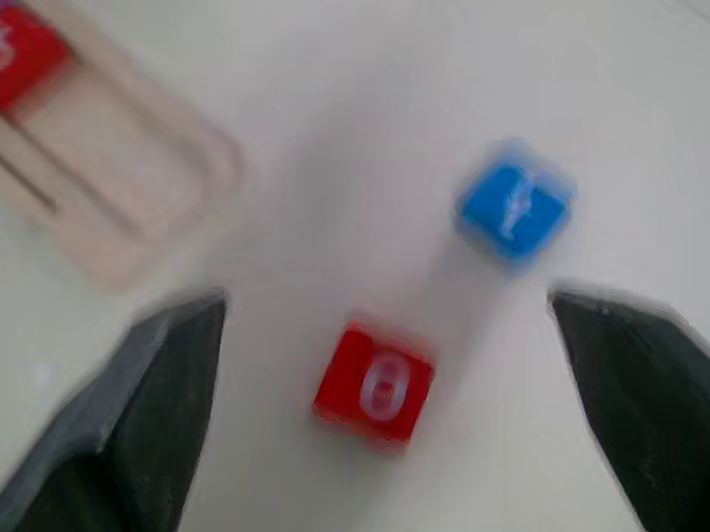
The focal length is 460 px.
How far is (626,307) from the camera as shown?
80 mm

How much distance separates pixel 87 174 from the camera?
14.8 cm

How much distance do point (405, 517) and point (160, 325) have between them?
0.322 ft

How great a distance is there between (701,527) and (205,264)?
13.2cm

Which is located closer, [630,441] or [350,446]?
[630,441]

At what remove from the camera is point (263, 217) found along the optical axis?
152mm

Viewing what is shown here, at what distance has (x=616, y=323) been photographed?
7.7 cm

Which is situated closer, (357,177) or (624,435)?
(624,435)

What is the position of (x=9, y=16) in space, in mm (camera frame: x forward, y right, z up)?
(156, -119, 86)

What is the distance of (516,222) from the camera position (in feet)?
0.497

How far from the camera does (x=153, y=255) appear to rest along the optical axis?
5.72 inches

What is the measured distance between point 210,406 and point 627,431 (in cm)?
7.3

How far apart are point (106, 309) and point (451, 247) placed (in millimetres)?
112

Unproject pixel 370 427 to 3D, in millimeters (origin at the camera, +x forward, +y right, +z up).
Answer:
(134, 5, -48)

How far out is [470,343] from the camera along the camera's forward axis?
0.475ft

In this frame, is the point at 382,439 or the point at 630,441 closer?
the point at 630,441

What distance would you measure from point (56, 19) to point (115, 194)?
7.1cm

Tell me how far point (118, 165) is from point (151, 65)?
39mm

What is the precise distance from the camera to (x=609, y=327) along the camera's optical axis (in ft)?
0.260

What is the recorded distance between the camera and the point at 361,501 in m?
0.131

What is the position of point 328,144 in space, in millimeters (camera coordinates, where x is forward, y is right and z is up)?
(161, -9, 42)
